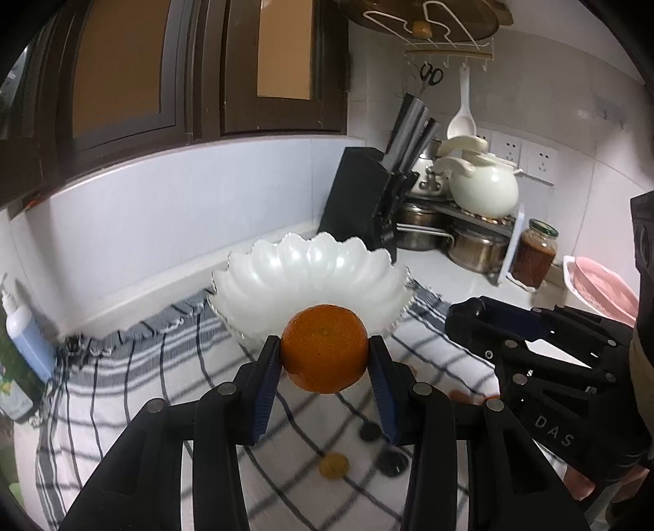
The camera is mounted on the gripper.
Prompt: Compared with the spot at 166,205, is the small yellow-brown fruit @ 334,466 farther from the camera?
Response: no

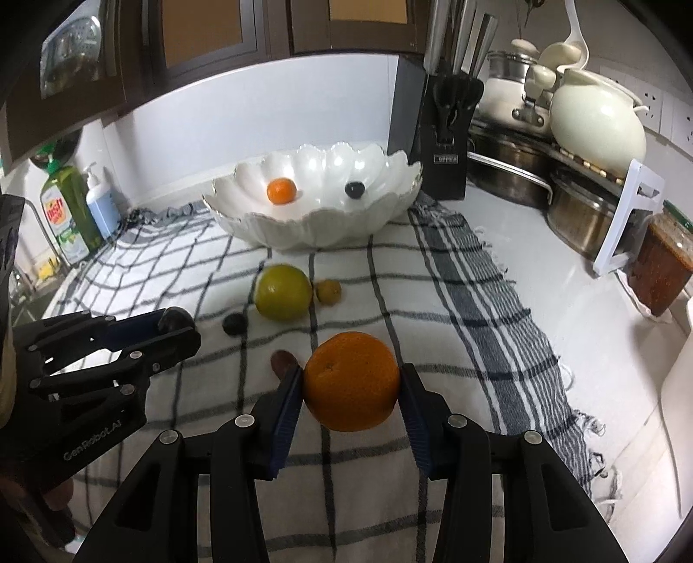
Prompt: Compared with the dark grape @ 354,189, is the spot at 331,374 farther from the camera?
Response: no

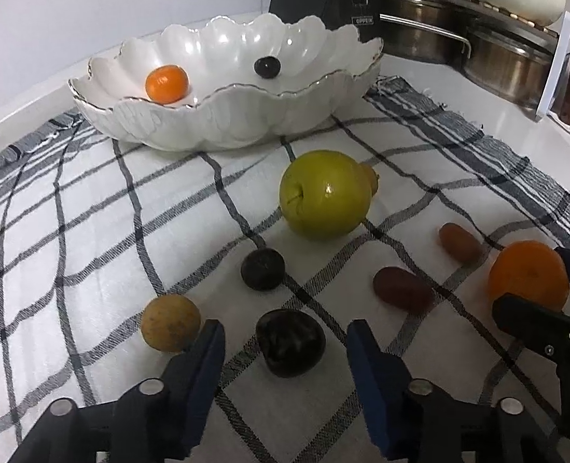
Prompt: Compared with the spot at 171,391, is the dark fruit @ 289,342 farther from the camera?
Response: yes

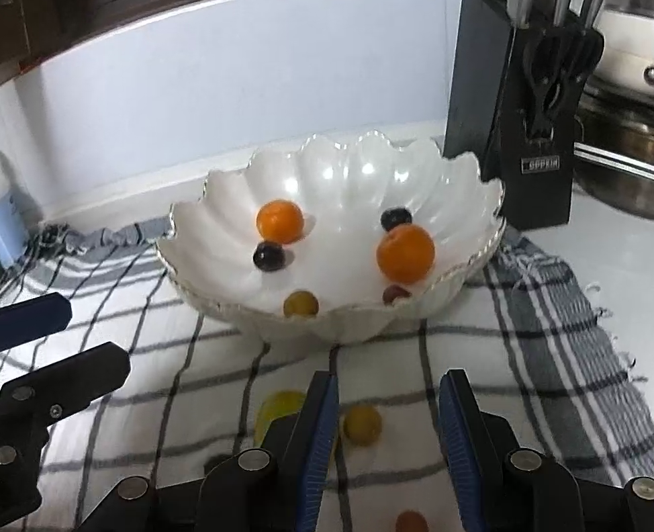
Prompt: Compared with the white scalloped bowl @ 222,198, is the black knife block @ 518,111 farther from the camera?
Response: no

